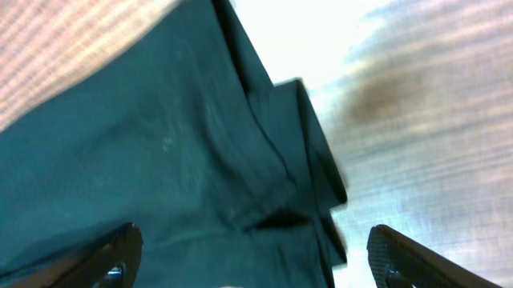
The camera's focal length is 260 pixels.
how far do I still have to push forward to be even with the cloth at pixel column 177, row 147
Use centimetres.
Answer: 9 cm
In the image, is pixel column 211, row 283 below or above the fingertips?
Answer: below
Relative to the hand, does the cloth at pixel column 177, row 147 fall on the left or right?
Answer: left
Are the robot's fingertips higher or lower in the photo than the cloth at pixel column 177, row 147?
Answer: lower
